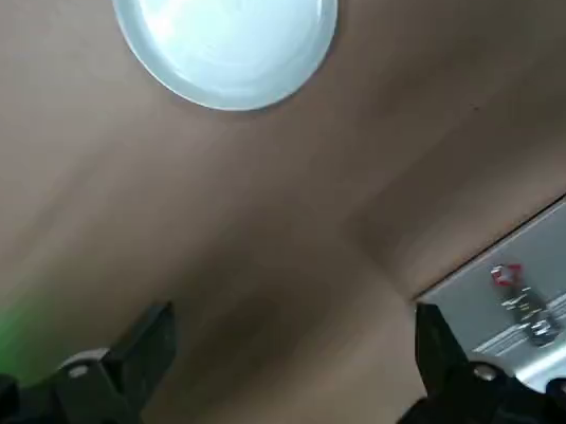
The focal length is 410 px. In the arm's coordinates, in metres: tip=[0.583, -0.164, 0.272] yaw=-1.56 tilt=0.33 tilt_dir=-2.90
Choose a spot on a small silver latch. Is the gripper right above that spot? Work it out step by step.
Small silver latch: at (534, 318)
Spot straight below the gripper: (293, 107)
Error right in the picture ~ 0.222 m
Error up in the picture ~ -0.178 m
Picture right, in the arm's axes = (cos(yaw), sin(yaw)) = (cos(-1.56), sin(-1.56)) = (0.011, -1.000)
Picture up, in the arm's axes = (-sin(yaw), cos(yaw)) = (1.000, 0.011)
Move = error right * picture right + error up * picture up = 0.222 * (0.011, -1.000) + (-0.178) * (1.000, 0.011) = (-0.176, -0.224) m
New position = tip + move = (0.583, -0.164) + (-0.176, -0.224) = (0.407, -0.388) m
Distance to move = sqrt((-0.176)**2 + (-0.224)**2) = 0.285 m
Lined up (within 0.02 m)? 0.285 >= 0.02, so no
